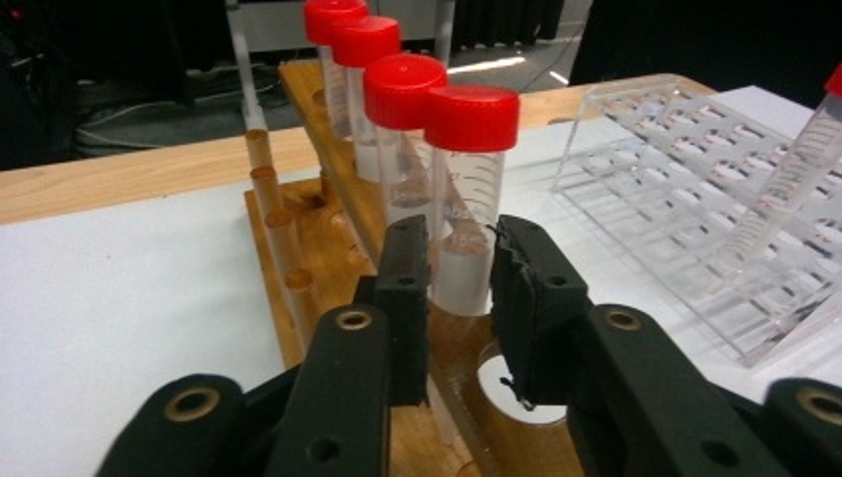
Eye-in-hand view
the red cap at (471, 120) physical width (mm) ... 16
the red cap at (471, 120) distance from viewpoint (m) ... 0.078
